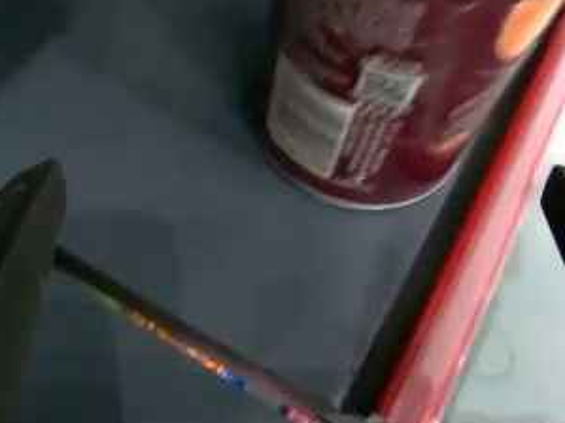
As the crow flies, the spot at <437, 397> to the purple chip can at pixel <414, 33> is 0.111 meters.
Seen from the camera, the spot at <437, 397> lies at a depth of 0.184 meters.
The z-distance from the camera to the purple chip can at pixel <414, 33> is 0.121 meters.
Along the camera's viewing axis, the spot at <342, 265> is 0.178 meters out.
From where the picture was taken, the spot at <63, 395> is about 0.156 meters away.
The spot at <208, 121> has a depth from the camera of 0.197 meters.
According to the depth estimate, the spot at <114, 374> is 0.159 meters from the camera.
